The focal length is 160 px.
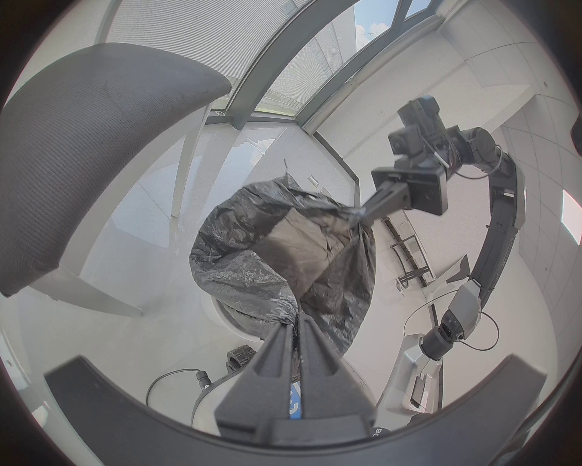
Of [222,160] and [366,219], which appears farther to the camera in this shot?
[222,160]

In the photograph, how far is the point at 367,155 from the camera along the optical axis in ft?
6.975

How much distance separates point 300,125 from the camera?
6.465 feet

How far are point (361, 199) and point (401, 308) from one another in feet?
4.442

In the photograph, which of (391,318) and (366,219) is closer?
(366,219)

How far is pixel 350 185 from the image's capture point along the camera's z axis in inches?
83.37

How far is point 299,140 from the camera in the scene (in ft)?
5.441

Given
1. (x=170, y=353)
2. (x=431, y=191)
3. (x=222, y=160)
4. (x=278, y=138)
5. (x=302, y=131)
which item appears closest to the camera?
(x=431, y=191)

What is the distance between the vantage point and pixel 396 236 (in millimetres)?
2502

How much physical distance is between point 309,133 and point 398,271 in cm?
233.4

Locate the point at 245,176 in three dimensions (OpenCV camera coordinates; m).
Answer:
(-0.241, -0.303, 0.779)

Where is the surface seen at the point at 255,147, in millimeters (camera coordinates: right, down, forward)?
(-243, -590, 976)

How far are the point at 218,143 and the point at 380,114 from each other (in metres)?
2.306

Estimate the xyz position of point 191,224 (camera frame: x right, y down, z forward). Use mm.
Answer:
(-348, -33, 489)

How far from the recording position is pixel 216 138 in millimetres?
765

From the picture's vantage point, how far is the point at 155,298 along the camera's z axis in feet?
1.050

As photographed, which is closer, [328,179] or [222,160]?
[222,160]

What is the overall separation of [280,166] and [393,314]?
166.6 cm

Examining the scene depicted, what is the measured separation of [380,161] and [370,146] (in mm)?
281

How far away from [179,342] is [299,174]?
1205 millimetres

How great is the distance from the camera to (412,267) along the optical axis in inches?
104.38

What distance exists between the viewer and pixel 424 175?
0.426 feet

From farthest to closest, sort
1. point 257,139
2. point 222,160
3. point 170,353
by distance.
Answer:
point 257,139 > point 222,160 > point 170,353
